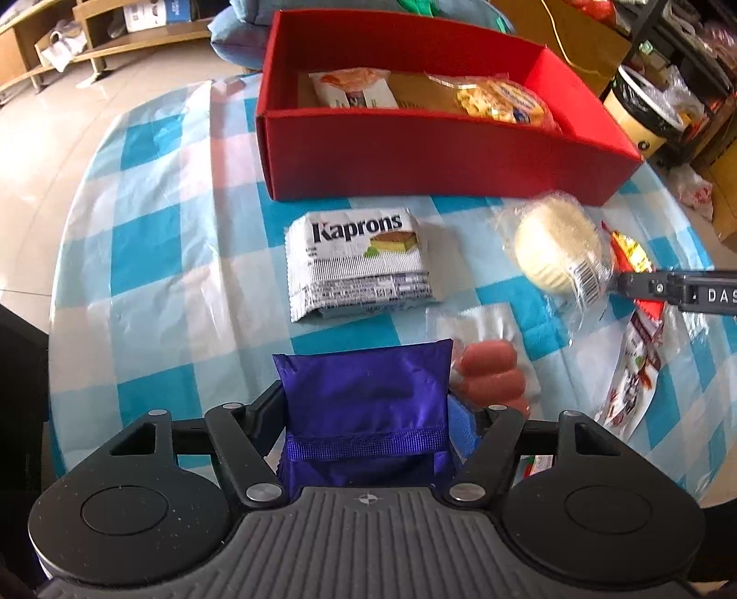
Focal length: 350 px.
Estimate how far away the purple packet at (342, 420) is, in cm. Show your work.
Physical size ~ 6.3 cm
Edge pixels: (286, 425), (446, 412)
Size in pixels = sqrt((446 - 286)**2 + (425 - 412)**2) = 161 px
Distance = focal length * physical size / size in pixels = 350 * 6.3 / 161 = 13.7 cm
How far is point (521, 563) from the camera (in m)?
0.040
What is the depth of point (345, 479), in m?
0.122
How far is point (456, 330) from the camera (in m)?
0.186
